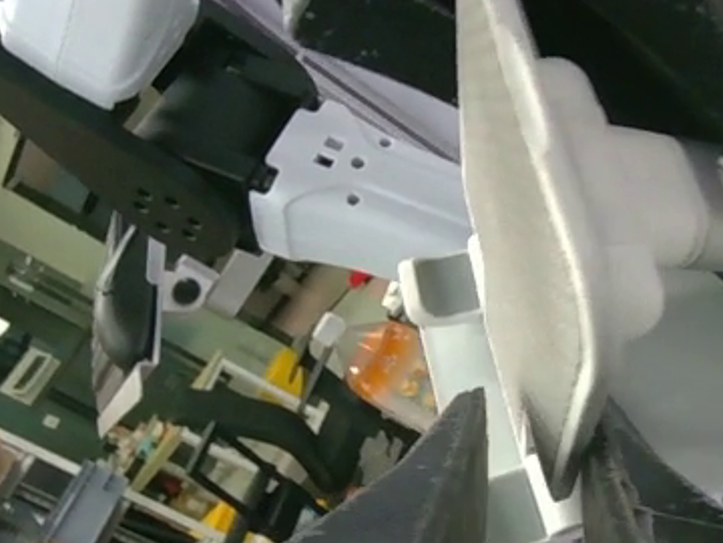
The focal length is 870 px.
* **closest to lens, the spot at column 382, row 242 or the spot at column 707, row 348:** the spot at column 707, row 348
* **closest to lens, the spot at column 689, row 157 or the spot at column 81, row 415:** the spot at column 689, row 157
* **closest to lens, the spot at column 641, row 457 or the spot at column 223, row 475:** the spot at column 641, row 457
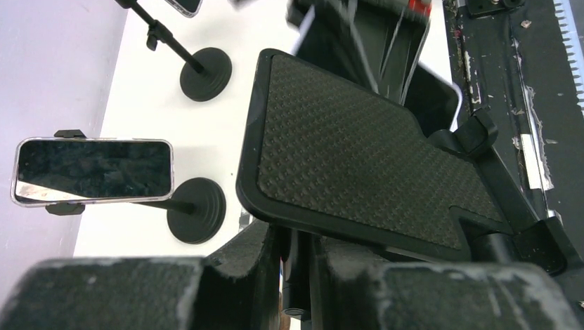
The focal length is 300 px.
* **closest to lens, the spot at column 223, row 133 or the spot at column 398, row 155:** the spot at column 398, row 155
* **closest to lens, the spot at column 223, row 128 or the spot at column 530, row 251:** the spot at column 530, row 251
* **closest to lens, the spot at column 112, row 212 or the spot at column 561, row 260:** the spot at column 561, row 260
